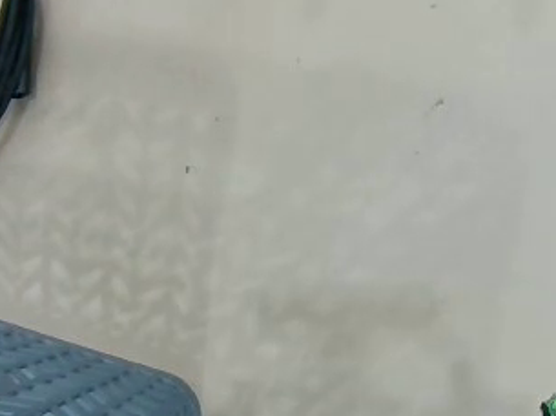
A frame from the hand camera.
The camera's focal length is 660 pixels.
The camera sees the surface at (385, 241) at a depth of 0.281 meters.
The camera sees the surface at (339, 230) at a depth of 0.285 meters.
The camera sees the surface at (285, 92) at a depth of 0.289 meters.
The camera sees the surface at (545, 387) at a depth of 0.268 meters.
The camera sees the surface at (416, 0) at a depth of 0.278 meters.
